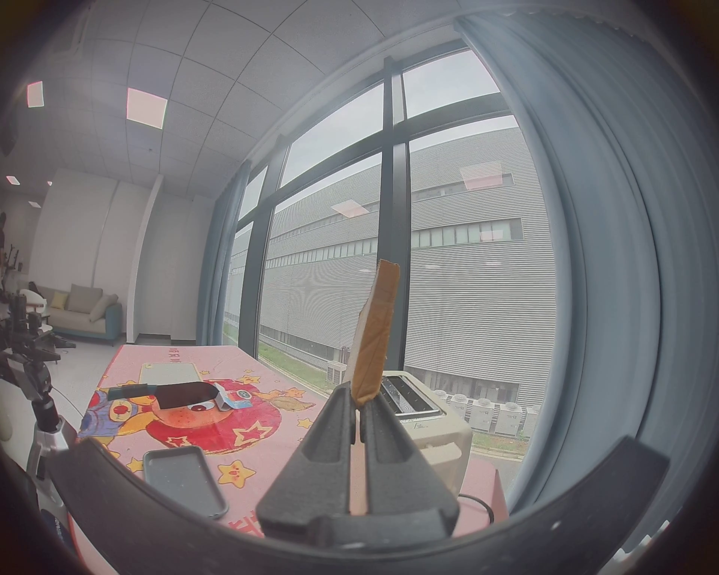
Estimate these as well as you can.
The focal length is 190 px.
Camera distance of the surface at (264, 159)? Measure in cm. 218.1 centimetres.
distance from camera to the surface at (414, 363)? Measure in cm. 70.4 centimetres.
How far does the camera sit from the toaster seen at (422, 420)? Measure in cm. 18.0 centimetres.
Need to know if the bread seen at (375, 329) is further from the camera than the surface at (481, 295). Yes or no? No.
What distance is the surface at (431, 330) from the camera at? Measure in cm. 68.3 centimetres.
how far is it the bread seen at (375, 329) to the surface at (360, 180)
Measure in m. 1.111 metres.
